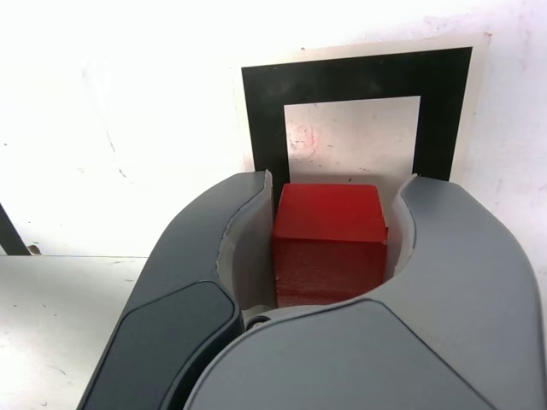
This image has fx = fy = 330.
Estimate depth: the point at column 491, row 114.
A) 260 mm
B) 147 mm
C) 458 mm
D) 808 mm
B) 147 mm
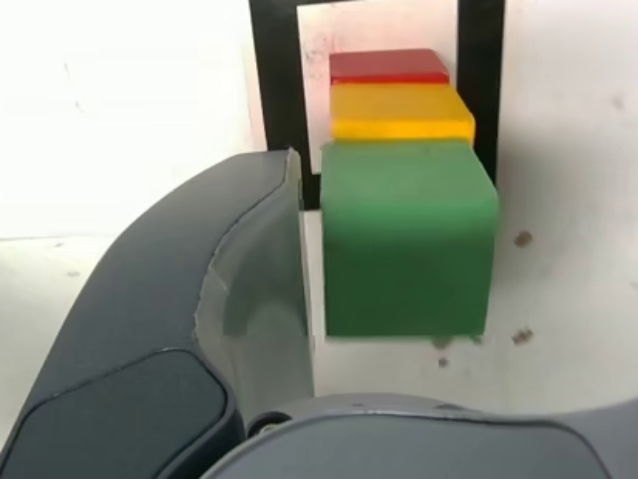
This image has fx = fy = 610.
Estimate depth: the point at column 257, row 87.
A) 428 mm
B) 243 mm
B) 243 mm
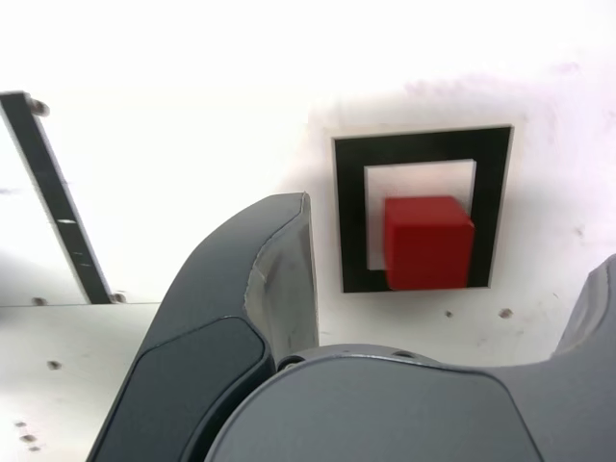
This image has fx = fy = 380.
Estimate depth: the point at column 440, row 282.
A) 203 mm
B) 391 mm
A) 203 mm
